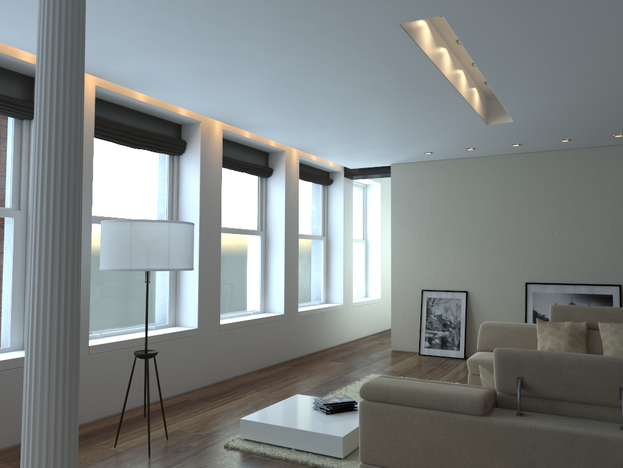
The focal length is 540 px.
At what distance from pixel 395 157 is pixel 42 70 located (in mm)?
6728

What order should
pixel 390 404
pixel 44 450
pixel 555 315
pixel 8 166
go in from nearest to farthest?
pixel 44 450, pixel 390 404, pixel 8 166, pixel 555 315

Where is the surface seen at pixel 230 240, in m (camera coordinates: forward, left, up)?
(7.11, 1.07, -0.08)

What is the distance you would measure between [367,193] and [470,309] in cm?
386

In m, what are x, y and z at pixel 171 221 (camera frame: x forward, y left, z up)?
(3.95, 1.03, 0.09)

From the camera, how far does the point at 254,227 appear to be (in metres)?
7.68

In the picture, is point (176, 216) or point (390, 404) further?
point (176, 216)

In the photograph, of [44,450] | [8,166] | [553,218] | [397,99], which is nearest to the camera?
[44,450]

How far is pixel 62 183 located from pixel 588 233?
7177 mm

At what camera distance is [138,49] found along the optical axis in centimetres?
400

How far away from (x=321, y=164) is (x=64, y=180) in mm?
7078

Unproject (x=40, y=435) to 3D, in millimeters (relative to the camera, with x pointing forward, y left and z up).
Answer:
(1785, 897, -665)

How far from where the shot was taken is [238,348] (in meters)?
6.67

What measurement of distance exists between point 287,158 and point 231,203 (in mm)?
1147

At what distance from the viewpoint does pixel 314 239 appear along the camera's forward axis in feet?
30.1

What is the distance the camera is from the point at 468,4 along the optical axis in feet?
10.8

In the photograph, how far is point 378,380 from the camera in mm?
3354

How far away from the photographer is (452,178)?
826cm

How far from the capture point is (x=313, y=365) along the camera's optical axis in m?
7.39

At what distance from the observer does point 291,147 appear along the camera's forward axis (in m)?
7.88

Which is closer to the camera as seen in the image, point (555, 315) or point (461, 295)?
point (555, 315)

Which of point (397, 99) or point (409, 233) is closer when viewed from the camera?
point (397, 99)

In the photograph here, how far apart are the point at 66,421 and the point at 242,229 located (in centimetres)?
563
